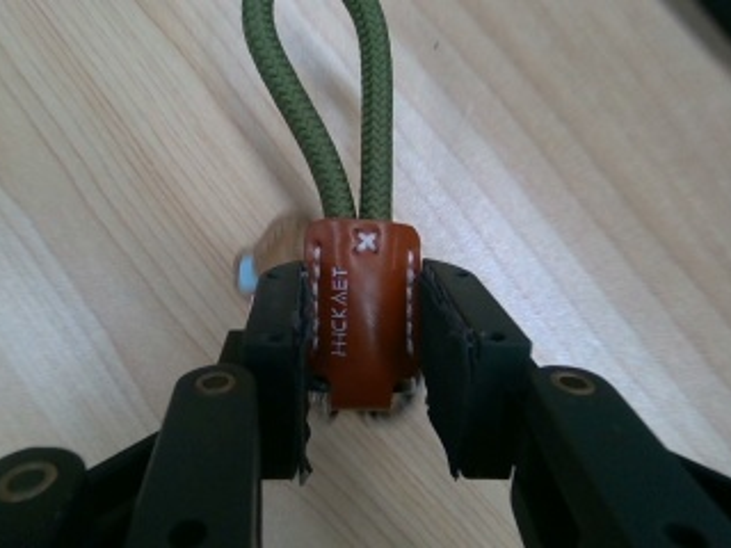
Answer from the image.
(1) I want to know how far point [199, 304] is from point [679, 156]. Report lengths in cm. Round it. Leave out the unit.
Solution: 14
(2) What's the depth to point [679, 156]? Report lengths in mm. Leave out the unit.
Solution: 148
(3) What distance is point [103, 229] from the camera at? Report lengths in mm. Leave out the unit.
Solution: 141
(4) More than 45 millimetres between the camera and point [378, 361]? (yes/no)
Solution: yes
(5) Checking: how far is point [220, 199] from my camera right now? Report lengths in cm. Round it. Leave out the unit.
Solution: 14
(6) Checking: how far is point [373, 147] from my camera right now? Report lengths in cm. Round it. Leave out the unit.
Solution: 10
